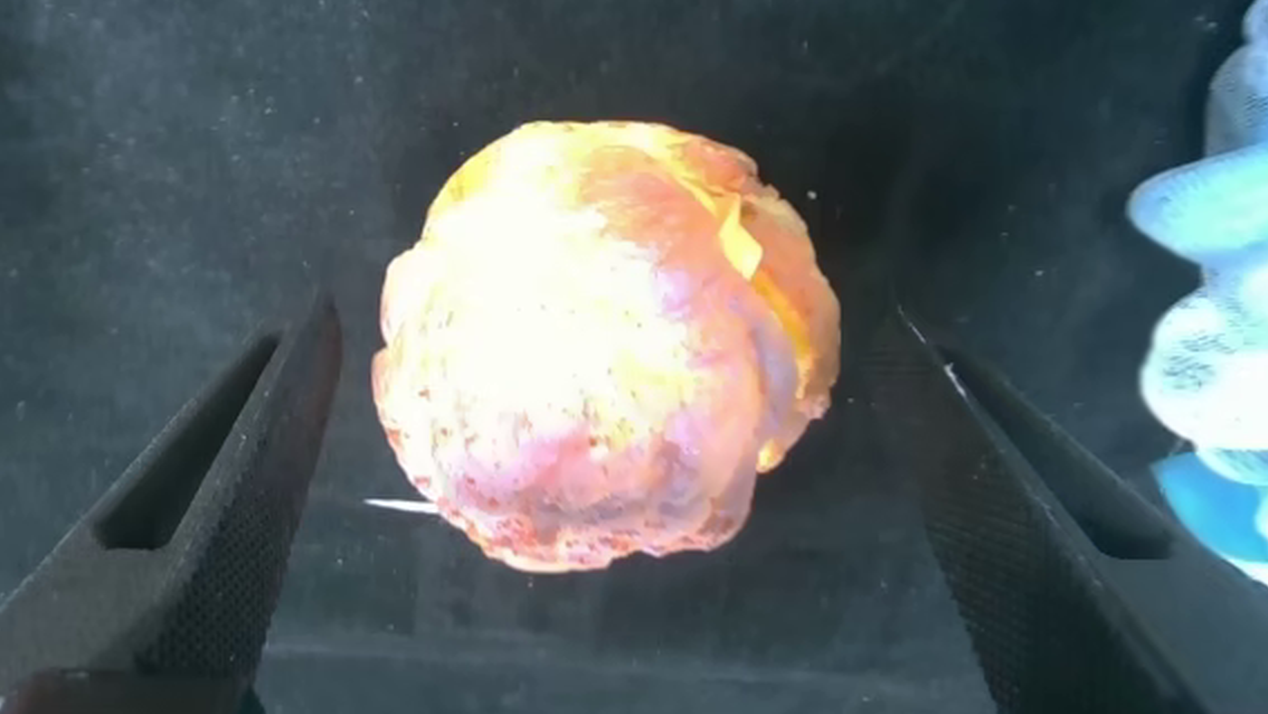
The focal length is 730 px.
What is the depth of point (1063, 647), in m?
0.076
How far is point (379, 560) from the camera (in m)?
0.189
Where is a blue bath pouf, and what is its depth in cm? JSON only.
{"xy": [1224, 334], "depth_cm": 10.8}
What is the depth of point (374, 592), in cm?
19.7
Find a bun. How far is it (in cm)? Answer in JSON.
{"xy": [600, 343], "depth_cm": 9.0}
